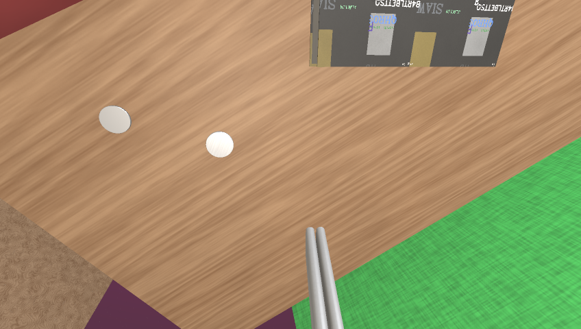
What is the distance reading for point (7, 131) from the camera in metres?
0.17

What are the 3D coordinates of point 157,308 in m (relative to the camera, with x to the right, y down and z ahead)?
(-0.136, 0.147, 0.253)

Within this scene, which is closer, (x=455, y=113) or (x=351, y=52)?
(x=351, y=52)

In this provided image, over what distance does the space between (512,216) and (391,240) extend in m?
0.46

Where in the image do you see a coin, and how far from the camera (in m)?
[219, 144], 0.200 m

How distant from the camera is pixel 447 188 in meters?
0.27

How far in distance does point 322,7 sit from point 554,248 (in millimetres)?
616

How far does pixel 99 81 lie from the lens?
0.557 feet

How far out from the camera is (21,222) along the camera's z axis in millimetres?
512

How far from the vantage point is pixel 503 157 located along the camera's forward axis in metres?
0.26

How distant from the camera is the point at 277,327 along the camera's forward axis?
1.61 metres

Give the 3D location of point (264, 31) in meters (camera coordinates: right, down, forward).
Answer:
(-0.018, -0.096, 0.177)

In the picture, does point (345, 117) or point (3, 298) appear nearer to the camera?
point (345, 117)

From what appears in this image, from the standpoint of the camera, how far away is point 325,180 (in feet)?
0.77

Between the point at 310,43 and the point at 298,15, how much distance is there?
0.80 inches

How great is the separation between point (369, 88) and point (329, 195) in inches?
4.07

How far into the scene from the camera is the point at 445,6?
0.17m

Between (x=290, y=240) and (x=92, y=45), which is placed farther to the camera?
(x=290, y=240)
